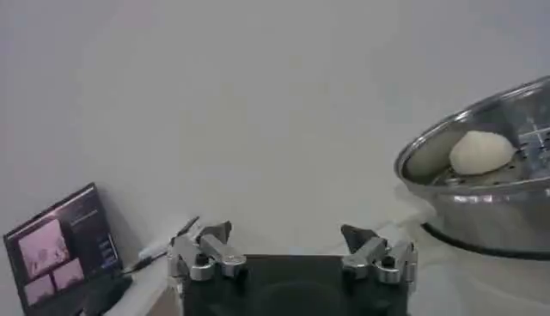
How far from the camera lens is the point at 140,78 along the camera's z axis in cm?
71.0

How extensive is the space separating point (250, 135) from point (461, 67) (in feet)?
1.582

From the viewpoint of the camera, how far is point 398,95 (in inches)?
24.61

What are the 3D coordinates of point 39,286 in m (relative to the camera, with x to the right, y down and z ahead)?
(-0.667, 0.365, 0.803)

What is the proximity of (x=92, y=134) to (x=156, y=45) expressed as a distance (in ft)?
0.988

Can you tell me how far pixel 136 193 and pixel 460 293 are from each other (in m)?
0.750

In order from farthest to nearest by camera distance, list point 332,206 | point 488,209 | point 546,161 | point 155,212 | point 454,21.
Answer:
point 155,212
point 332,206
point 454,21
point 546,161
point 488,209

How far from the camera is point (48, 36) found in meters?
0.721

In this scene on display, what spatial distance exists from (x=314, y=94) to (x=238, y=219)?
37.4 cm

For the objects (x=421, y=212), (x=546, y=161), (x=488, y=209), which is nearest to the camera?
(x=488, y=209)

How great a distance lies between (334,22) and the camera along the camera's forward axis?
61.4 centimetres

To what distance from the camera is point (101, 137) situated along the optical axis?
756 millimetres

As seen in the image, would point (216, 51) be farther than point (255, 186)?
No

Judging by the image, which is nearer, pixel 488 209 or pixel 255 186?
pixel 488 209

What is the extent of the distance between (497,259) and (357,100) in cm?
44.3

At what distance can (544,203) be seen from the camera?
213 millimetres

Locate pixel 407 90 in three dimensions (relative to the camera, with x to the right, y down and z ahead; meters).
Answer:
(0.295, -0.149, 0.619)

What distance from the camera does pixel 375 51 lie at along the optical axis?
24.11 inches

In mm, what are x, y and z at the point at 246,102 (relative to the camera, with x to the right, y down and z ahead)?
(-65, -135, 685)

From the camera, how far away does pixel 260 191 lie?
727mm

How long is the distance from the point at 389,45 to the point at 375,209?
37.7 cm

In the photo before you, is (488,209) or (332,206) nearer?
(488,209)

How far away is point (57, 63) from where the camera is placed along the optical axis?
732mm
